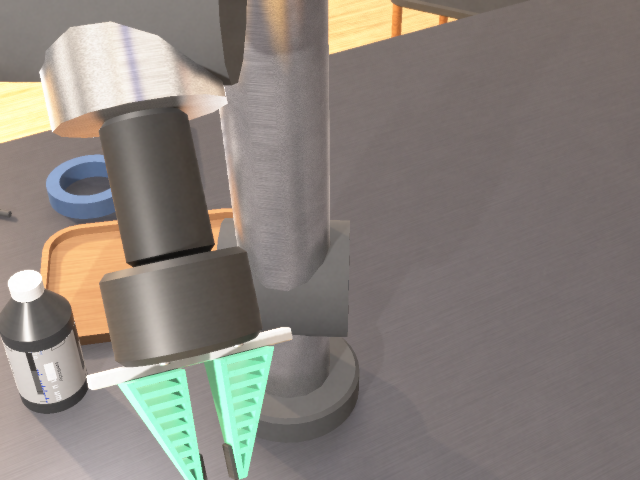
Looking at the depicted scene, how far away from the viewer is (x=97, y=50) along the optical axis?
38.0 cm

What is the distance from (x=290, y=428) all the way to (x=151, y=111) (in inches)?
20.09

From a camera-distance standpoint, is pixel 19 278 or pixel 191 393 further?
pixel 191 393

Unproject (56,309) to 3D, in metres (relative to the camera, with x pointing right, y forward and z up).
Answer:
(-0.247, 0.851, -0.065)

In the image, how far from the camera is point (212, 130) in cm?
130.5

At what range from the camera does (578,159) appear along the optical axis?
1.242m

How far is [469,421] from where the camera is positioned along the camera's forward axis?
2.919 feet

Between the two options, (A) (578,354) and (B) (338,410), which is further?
(A) (578,354)

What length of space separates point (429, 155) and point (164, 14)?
902mm

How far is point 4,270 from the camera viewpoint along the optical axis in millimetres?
1069

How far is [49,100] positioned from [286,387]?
0.507 m

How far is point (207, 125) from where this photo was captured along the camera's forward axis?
131.5 centimetres

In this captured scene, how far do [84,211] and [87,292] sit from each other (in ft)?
0.473

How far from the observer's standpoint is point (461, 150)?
126.1 cm

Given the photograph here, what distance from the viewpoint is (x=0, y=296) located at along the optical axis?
3.393 ft

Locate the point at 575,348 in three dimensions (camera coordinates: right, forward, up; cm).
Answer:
(27.2, 96.5, -11.5)

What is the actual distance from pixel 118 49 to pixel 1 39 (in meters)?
0.053

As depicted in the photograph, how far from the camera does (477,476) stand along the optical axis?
840 mm

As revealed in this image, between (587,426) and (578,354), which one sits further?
(578,354)

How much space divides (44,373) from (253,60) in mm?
430

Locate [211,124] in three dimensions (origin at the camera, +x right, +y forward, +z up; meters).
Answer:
(-0.157, 1.317, 0.167)
